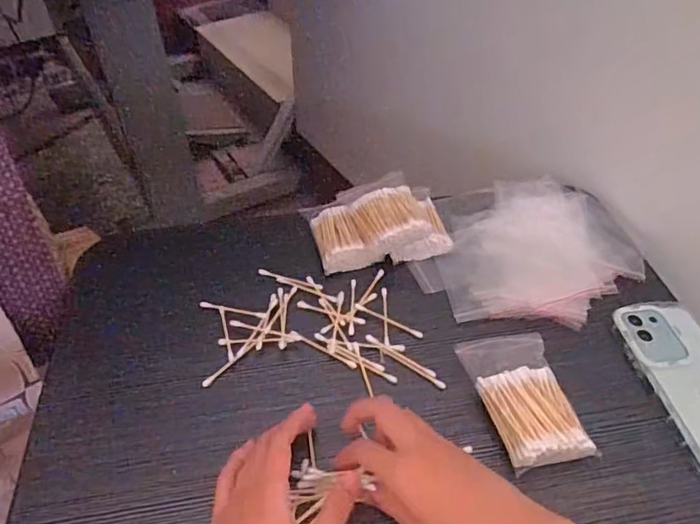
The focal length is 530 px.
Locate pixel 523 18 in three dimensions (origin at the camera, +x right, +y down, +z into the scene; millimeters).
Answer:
(265, -373, 813)

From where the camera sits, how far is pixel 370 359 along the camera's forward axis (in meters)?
0.47

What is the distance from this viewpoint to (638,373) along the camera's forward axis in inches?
17.79

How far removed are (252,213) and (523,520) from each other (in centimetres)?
111.3

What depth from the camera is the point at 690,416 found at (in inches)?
16.32

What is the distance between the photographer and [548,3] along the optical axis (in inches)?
30.37

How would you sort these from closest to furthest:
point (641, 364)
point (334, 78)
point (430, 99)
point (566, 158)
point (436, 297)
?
point (641, 364) → point (436, 297) → point (566, 158) → point (430, 99) → point (334, 78)

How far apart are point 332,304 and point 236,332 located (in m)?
0.09

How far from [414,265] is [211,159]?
3.429ft

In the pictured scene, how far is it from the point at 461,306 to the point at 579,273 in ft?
0.39

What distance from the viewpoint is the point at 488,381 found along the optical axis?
42.4 cm

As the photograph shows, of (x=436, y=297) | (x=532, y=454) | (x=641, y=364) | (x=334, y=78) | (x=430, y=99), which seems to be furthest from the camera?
(x=334, y=78)

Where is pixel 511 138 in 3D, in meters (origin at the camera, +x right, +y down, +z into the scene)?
(0.279, -0.213, 0.918)

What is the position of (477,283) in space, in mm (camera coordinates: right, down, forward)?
(127, 22, 530)

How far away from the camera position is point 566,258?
53.0 centimetres

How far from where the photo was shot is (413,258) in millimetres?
536

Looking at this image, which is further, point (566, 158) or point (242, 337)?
point (566, 158)

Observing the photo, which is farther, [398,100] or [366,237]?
[398,100]

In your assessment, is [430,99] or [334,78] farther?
[334,78]

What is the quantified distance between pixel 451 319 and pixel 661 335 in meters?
0.18

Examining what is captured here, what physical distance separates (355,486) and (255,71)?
1.43 metres

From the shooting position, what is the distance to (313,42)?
3.631 feet

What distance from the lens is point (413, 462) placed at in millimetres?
334
